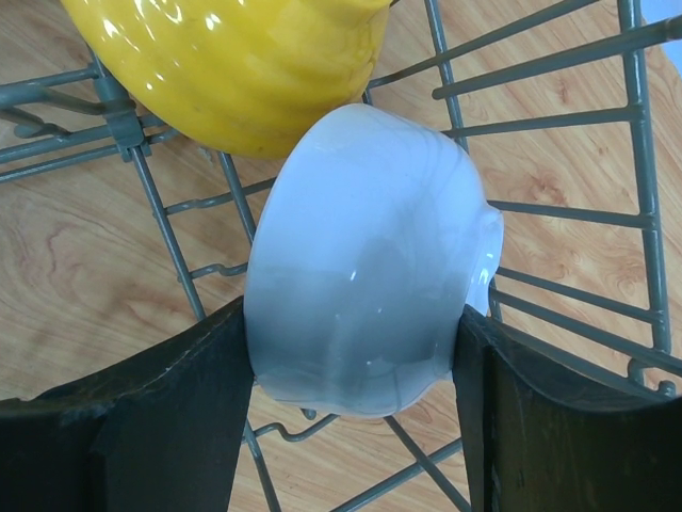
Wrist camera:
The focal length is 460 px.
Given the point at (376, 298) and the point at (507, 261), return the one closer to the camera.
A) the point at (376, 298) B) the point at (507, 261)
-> A) the point at (376, 298)
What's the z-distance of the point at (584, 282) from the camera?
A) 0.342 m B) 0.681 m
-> A) 0.342 m
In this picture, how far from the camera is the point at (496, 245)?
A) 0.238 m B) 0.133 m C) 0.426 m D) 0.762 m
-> B) 0.133 m
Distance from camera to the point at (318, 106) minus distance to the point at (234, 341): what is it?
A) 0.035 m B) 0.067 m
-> A) 0.035 m
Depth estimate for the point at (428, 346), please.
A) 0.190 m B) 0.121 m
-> B) 0.121 m
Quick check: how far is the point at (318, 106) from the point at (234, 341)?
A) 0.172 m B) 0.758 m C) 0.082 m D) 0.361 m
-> C) 0.082 m
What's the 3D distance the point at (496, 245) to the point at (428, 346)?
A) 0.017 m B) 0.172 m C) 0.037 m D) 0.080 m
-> C) 0.037 m
